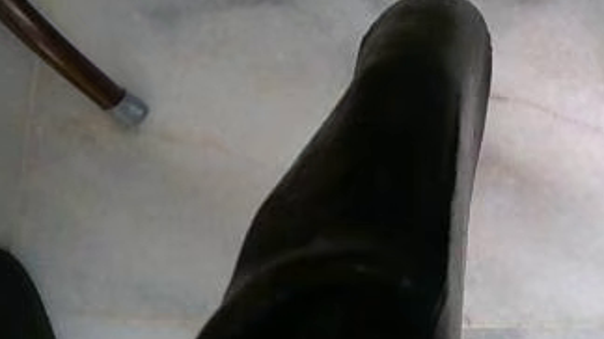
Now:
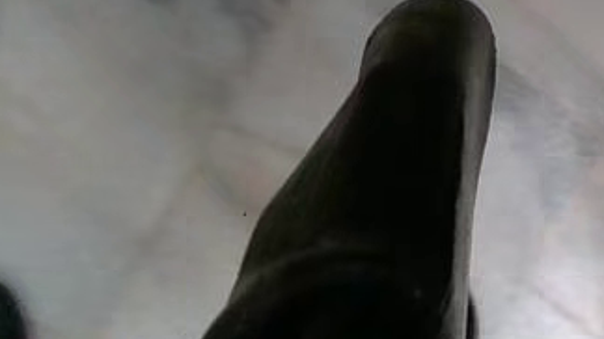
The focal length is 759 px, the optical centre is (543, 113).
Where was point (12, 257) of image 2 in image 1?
hidden
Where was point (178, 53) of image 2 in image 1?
[316, 43]
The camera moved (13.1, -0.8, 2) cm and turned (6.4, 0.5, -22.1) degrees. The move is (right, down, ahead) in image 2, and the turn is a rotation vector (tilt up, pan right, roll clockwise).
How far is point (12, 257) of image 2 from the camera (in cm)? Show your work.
Same point in image 1: hidden, so can't triangulate
Depth ≈ 61.2 cm
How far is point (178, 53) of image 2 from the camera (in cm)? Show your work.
Same point in image 1: (316, 43)
Lens distortion: small
With the camera's turn undone = (316, 43) rotated by (-6.4, -0.5, 22.1) degrees = (338, 45)
Disparity in x = 338 - 178 = 160 px
Pixels from centre = 338 - 543 = -205 px
Depth = (focal length × move right - pixels from centre × move ahead) / disparity = (759 × 13.1 - (-205) × 2) / 160 = (9942.9 - (-410)) / 160 = 10352.9 / 160 = 64.7 cm
